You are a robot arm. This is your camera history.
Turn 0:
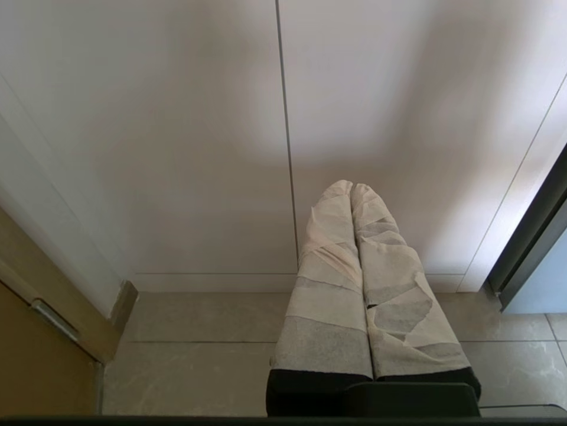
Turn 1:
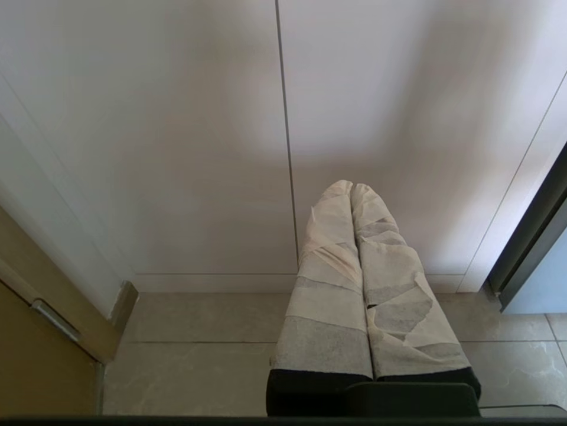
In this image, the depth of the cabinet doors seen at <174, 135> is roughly seven hundred forty-six millimetres.
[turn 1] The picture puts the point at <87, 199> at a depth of eight hundred seventy-two millimetres.
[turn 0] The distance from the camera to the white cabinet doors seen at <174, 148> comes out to seven hundred sixty-five millimetres.
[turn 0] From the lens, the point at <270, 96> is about six hundred seventy-five millimetres away.
